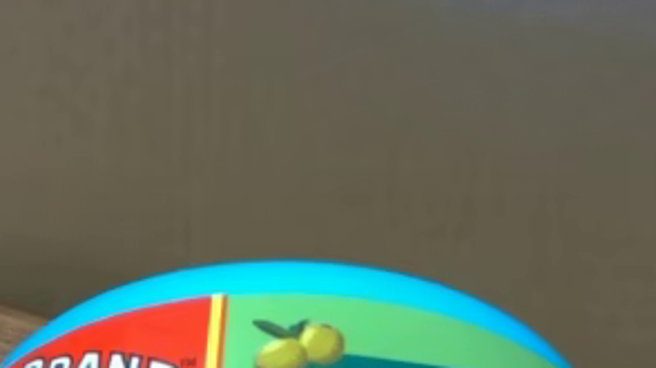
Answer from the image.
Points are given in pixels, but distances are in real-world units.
[INFO] the spot at pixel (164, 59) to the spot at pixel (521, 288) straight line: 12.6 centimeters
[INFO] the spot at pixel (614, 360) to the spot at pixel (445, 143) straight line: 8.9 centimeters
[INFO] the spot at pixel (14, 340) to the spot at pixel (36, 70) straight line: 10.0 centimeters
[INFO] depth of the spot at pixel (521, 288): 22.0 centimeters
[INFO] depth of the spot at pixel (150, 297): 7.0 centimeters
[INFO] depth to the spot at pixel (445, 143): 20.3 centimeters
[INFO] depth at the spot at pixel (36, 70): 22.7 centimeters
